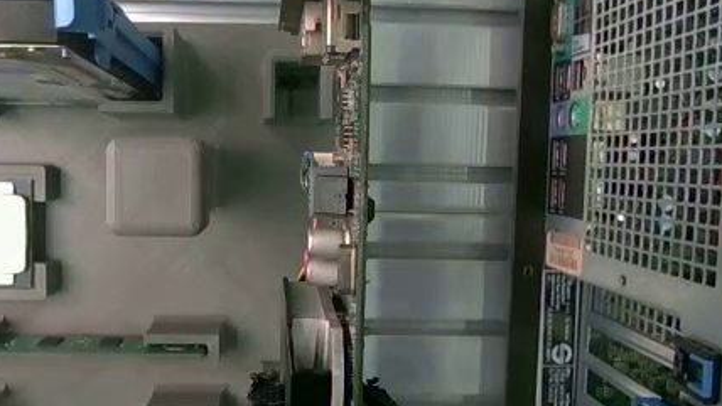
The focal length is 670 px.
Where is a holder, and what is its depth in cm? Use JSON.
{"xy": [154, 186], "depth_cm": 19.2}
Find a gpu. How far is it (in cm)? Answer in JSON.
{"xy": [341, 213], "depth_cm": 14.4}
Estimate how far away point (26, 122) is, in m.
0.327
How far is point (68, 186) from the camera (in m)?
0.331
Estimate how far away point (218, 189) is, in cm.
33.3
